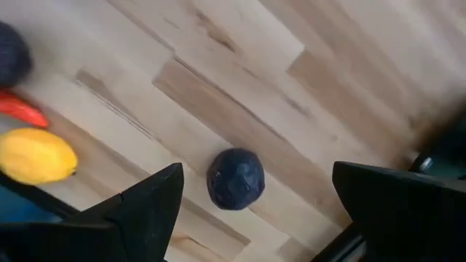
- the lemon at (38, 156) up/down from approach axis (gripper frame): Down 0.05 meters.
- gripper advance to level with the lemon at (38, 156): 0.11 meters.
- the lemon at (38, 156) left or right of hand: Left.
